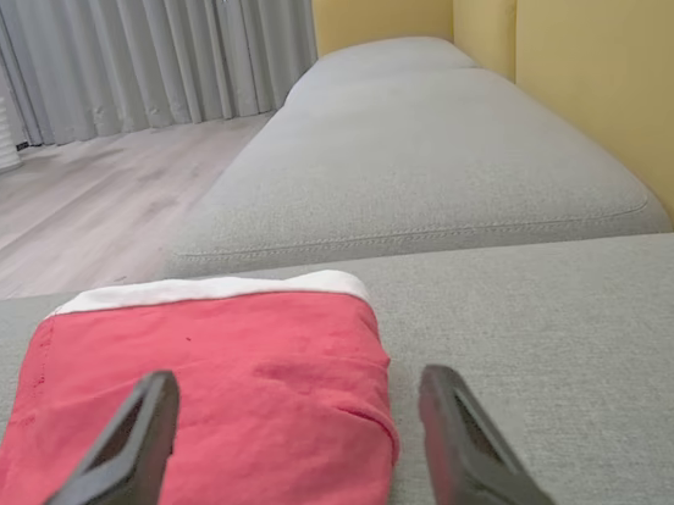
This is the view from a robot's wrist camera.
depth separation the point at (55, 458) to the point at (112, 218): 72.9 inches
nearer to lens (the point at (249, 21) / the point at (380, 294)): the point at (380, 294)
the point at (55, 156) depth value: 134.5 inches
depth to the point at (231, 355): 9.5 inches
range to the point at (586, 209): 25.1 inches
